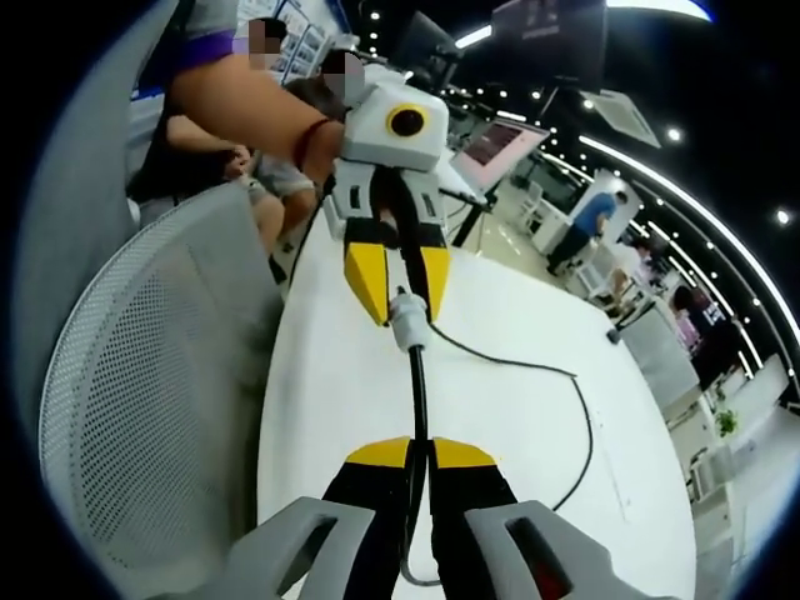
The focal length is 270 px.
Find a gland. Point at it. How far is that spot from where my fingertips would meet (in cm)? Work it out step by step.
Where the fingertips would meet: at (419, 432), depth ≈ 12.5 cm
Gland: at (409, 328), depth ≈ 13.2 cm
Forward = object depth − fingertip depth = 13.2 − 12.5 = 0.7 cm
Right of the fingertips ≈ -0.5 cm
Down from the fingertips ≈ -5.3 cm
Straight-line distance = √(forward² + right² + down²) = √(0.7² + (-0.5)² + (-5.3)²) = 5.4 cm
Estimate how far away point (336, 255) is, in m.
0.448
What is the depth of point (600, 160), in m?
3.792
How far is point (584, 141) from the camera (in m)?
3.503
